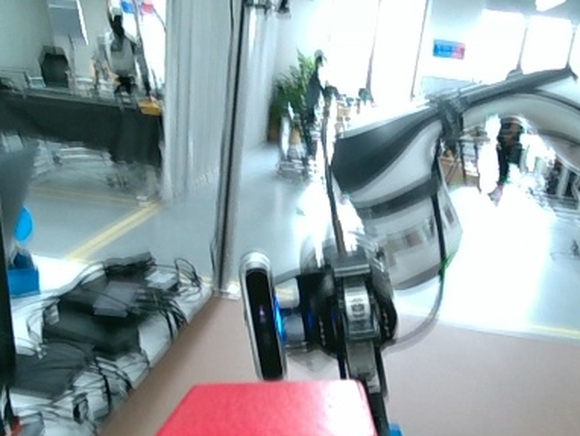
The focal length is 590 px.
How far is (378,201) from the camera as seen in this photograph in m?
0.535

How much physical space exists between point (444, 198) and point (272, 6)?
3.007 ft

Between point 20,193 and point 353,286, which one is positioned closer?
point 353,286

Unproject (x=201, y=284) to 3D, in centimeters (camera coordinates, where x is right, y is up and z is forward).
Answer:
(-23.4, -17.8, 155.5)

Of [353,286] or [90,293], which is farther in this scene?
[90,293]

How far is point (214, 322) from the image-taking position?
1.360 m

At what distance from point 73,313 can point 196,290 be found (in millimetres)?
344

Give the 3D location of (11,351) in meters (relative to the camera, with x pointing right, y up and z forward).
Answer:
(-0.497, -0.239, 1.048)

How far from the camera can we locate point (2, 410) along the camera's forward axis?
86.5 centimetres

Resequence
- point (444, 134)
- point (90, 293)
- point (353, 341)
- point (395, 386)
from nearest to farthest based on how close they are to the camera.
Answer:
point (353, 341) → point (444, 134) → point (395, 386) → point (90, 293)

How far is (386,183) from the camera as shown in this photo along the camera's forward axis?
52.9 cm

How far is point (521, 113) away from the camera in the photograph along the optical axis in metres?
0.536

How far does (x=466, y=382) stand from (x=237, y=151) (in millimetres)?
752

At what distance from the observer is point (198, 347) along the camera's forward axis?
1229 mm

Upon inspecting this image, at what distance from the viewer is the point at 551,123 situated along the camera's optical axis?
0.537m

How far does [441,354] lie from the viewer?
1324 mm

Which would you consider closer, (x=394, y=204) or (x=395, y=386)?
(x=394, y=204)

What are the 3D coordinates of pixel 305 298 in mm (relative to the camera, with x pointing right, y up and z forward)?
(14, -71, 512)

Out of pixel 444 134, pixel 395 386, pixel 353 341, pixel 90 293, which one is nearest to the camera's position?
pixel 353 341

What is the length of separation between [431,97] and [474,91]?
38 mm

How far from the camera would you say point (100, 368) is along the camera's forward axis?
1.066 meters

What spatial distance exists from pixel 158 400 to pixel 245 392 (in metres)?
0.925

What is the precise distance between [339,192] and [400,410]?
0.656 m
